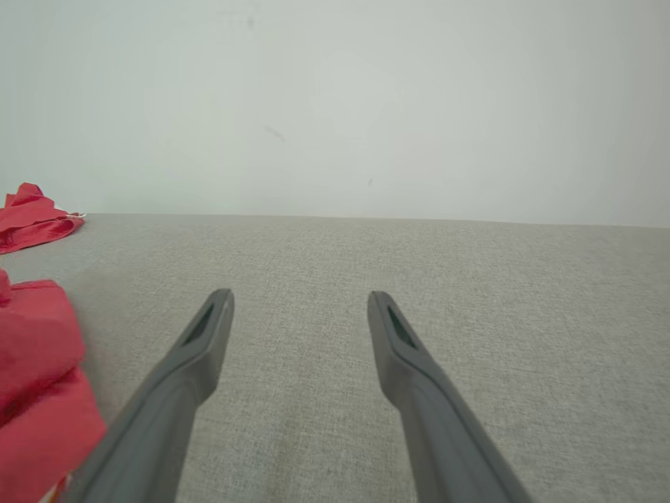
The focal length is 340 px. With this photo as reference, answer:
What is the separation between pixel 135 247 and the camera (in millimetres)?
358

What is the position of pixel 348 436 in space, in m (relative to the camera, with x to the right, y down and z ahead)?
(0.007, 0.092, 0.163)

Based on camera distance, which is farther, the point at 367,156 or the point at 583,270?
the point at 367,156

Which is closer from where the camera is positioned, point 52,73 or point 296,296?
point 296,296

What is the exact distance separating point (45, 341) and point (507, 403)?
0.855 ft

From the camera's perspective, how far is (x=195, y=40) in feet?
1.79

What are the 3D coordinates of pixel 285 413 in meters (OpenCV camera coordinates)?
(-0.027, 0.086, 0.174)

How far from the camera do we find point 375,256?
0.32 metres

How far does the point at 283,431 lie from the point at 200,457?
0.04 metres

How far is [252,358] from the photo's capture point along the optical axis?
0.678ft

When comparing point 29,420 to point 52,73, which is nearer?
point 29,420

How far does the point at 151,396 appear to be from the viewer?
0.210 ft

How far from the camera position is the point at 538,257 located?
311mm

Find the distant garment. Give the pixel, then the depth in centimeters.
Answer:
[27, 216], 40.0 centimeters

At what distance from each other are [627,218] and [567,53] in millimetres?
259

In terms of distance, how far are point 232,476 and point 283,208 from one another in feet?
1.73

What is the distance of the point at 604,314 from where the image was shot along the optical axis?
0.24 metres

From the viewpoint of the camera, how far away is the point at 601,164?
1.701 feet
